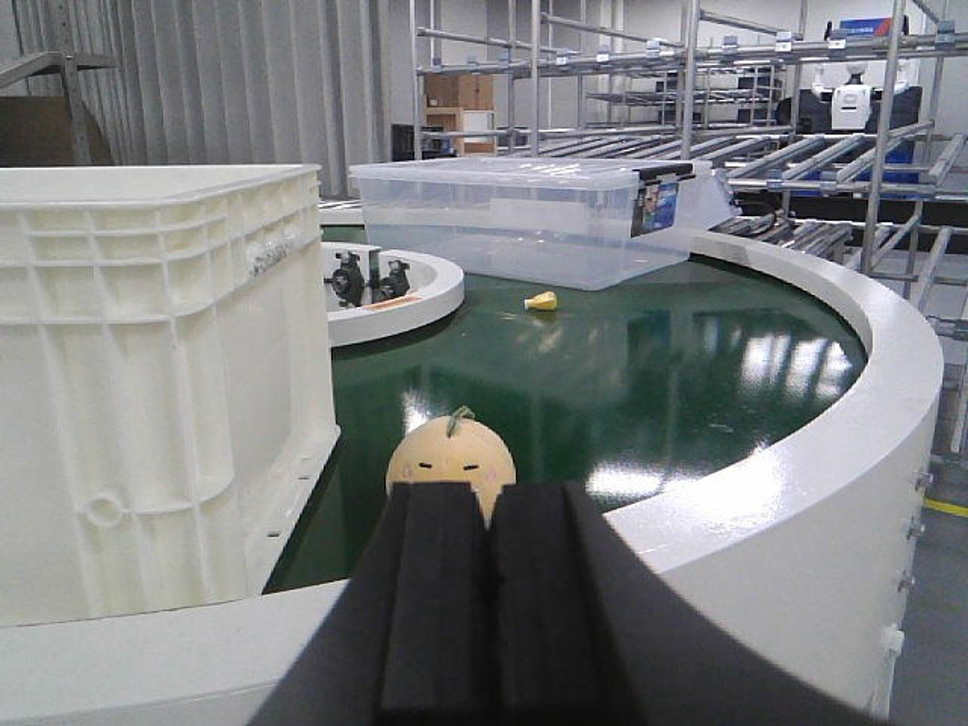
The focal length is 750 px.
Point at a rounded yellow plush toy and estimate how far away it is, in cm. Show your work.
Location: (448, 449)
Edge pixels: (403, 441), (514, 476)
Span in pixels = √((514 − 403)² + (476 − 441)²) = 116 px
Real span ≈ 7.1 cm
Depth = focal length × real span ÷ span in pixels = 750 × 7.1 ÷ 116 = 45.9 cm
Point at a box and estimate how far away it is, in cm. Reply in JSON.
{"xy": [170, 437], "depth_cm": 33.6}
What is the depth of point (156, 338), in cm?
32.4
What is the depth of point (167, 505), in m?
0.34
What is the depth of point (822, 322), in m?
0.89
